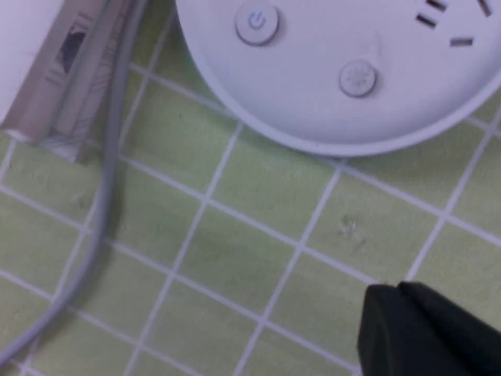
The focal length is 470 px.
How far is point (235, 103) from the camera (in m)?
0.185
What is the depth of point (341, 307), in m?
0.217
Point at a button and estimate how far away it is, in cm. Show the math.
Pixel: (256, 19)
Edges: (235, 22), (278, 22)
Apparent size = 278 - 235 = 43 px
Physical size ≈ 1.6 cm
Depth = focal length · physical size / apparent size = 470 · 1.6 / 43 = 17.5 cm
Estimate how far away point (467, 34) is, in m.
0.168
